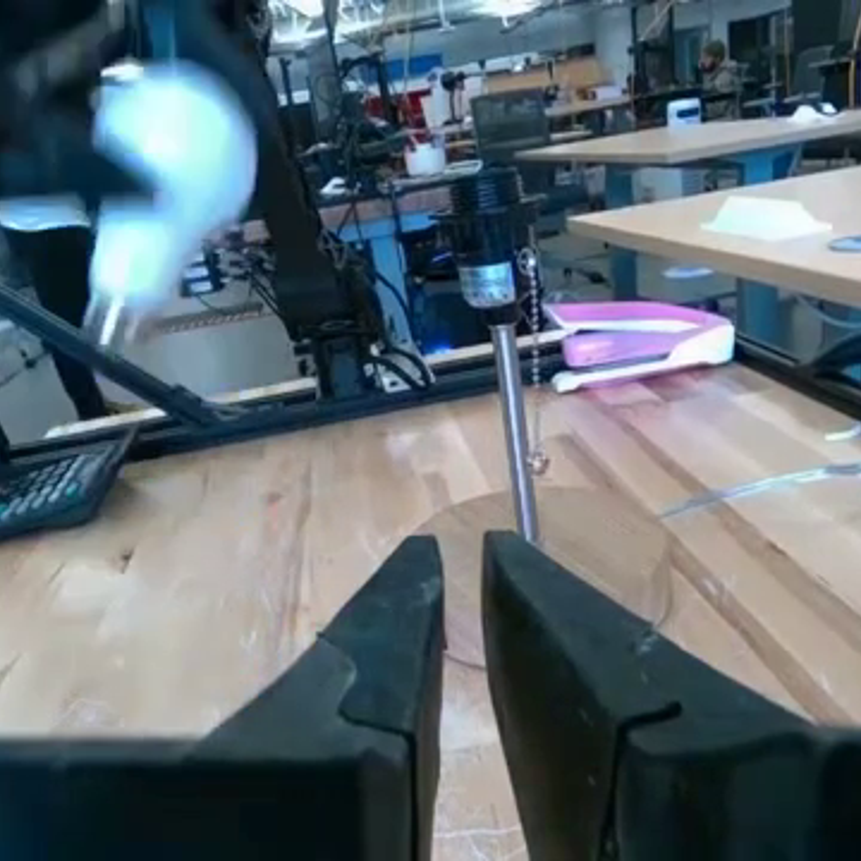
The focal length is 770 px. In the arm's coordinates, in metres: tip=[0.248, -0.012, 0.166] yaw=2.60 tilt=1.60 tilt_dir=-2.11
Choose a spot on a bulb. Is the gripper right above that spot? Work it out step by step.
Bulb: at (178, 139)
Where the gripper would land: below the image
Error right in the image: about -0.069 m
Error up in the image: about 0.167 m
Image right, in the arm's axes = (cos(yaw), sin(yaw)) = (cos(2.60), sin(2.60)) = (-0.857, 0.516)
Image up, in the arm's axes = (-sin(yaw), cos(yaw)) = (-0.516, -0.857)
Move = error right * image right + error up * image up = -0.069 * (-0.857, 0.516) + 0.167 * (-0.516, -0.857) = (-0.027, -0.179) m
Goal = tip + move = (0.248, -0.012) + (-0.027, -0.179) = (0.221, -0.191) m
Distance to move = sqrt((-0.027)^2 + (-0.179)^2) = 0.181 m
Lined up (within 0.02 m)? 0.181 >= 0.02, so no
